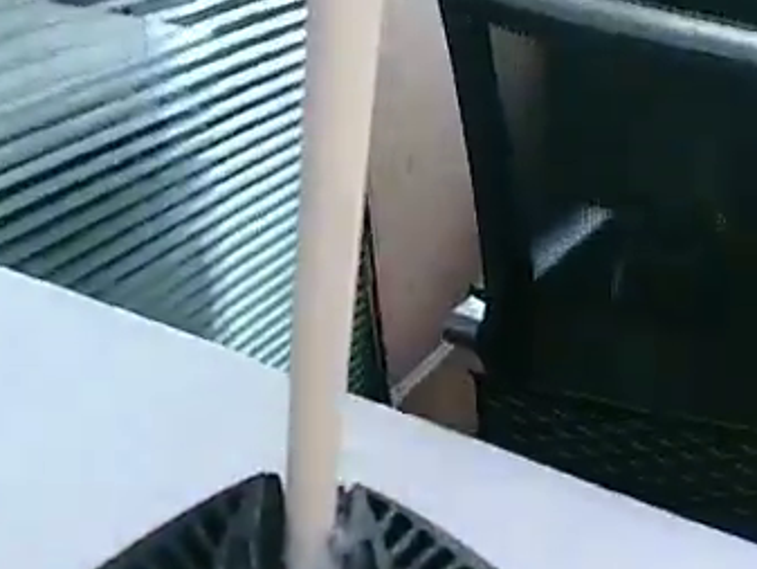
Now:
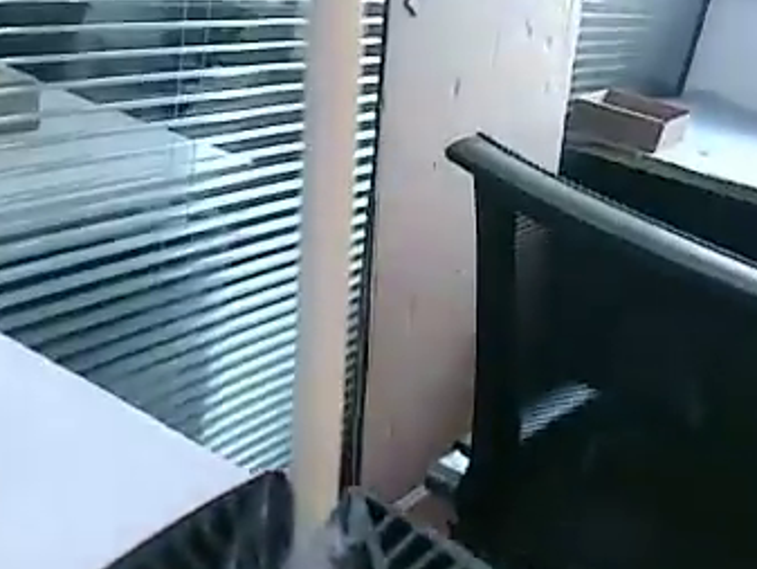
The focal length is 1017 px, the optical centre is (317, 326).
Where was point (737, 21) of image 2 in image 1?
out of view
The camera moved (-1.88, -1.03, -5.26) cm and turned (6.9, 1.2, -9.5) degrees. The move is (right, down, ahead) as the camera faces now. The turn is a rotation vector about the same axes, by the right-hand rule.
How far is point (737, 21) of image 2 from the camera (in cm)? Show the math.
Same point in image 1: out of view, so can't triangulate
Estimated depth: about 229.4 cm
